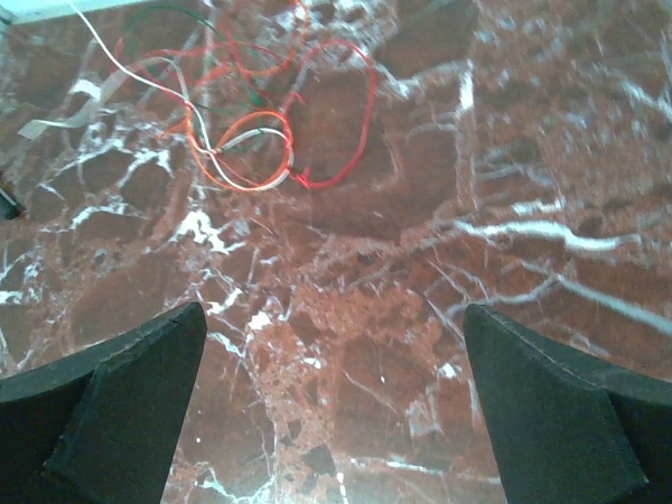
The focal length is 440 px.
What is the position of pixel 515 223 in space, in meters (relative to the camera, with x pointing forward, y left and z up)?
(0.335, -0.137, 0.022)

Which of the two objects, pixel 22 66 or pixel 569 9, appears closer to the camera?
pixel 569 9

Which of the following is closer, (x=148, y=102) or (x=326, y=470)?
(x=326, y=470)

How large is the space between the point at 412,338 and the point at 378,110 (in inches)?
8.18

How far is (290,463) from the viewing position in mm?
360

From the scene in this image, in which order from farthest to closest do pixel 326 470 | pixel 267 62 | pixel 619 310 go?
pixel 267 62, pixel 326 470, pixel 619 310

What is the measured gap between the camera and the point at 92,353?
0.096 m

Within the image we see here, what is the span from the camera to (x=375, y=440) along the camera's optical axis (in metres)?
0.338

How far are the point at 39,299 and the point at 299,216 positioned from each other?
1.167ft

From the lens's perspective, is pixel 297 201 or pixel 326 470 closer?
pixel 326 470

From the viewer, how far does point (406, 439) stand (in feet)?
1.080

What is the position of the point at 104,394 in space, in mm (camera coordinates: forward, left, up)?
(87, 46, -29)

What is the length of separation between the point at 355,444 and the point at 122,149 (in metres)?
0.428

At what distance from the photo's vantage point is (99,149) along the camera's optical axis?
54.3 cm

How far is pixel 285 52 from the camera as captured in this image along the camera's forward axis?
0.462 m

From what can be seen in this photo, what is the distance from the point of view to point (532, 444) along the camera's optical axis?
7.9 centimetres

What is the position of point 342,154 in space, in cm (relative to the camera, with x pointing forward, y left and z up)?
(40.8, -0.6, 9.1)

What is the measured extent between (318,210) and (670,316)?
0.905ft

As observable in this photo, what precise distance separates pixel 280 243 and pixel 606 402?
35.9 cm

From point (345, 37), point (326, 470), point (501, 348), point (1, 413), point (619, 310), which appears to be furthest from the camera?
point (345, 37)

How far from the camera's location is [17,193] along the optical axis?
58.9 centimetres

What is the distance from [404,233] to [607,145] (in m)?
0.163

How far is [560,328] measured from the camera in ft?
1.005
